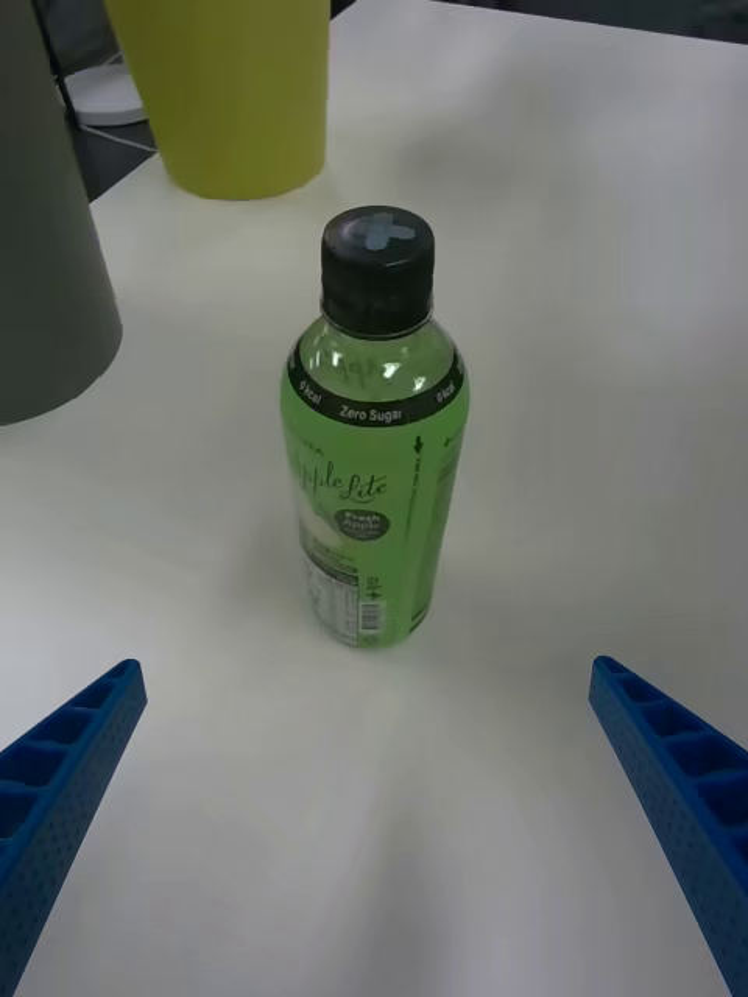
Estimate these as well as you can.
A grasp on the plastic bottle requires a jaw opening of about 5.9 cm.
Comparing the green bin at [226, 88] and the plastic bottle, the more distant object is the green bin.
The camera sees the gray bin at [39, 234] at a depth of 33.5 cm.
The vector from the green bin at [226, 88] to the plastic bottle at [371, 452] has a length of 45.3 cm.
